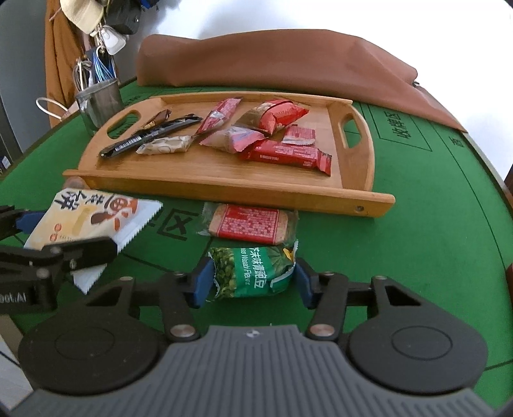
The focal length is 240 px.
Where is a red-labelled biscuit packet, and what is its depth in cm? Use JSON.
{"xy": [253, 225], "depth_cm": 19.7}
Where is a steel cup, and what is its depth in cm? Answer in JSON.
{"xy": [99, 103], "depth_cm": 33.1}
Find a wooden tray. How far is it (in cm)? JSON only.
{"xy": [224, 186], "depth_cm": 20.3}
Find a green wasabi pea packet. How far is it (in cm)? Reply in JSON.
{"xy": [256, 269], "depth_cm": 13.1}
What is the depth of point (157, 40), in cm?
50.7
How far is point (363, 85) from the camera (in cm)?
40.9
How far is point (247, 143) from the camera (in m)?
0.243
